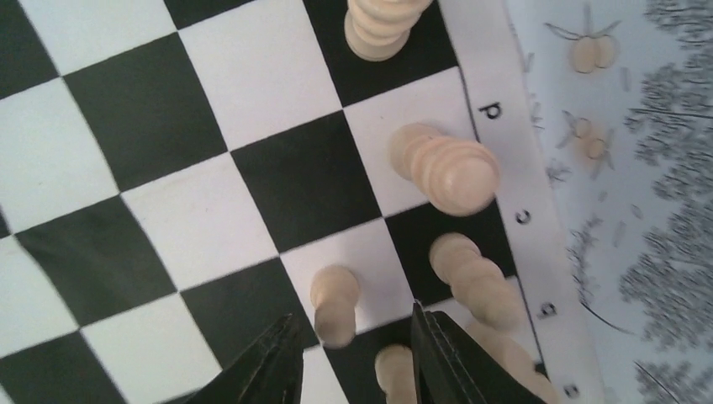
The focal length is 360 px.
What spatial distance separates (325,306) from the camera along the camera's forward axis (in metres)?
0.105

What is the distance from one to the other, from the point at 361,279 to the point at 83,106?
101 millimetres

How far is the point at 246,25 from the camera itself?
104 mm

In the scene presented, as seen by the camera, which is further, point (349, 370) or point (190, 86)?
point (349, 370)

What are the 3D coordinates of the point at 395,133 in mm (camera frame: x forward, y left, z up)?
(112, -12, 22)

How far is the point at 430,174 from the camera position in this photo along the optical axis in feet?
0.240

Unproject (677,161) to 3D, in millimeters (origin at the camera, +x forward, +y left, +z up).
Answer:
(121, -108, 15)

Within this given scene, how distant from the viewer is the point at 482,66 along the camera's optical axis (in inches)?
4.32

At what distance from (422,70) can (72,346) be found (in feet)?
0.492

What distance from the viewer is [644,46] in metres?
0.112

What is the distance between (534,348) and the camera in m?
0.134

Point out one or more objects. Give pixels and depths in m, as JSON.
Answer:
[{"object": "pale pawn", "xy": [335, 307], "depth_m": 0.104}]

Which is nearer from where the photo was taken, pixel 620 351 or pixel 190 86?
pixel 190 86

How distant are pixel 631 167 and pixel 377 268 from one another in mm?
93

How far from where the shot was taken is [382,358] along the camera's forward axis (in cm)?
12.9

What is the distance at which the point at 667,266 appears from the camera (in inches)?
5.13

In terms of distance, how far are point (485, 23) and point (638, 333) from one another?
5.01 inches
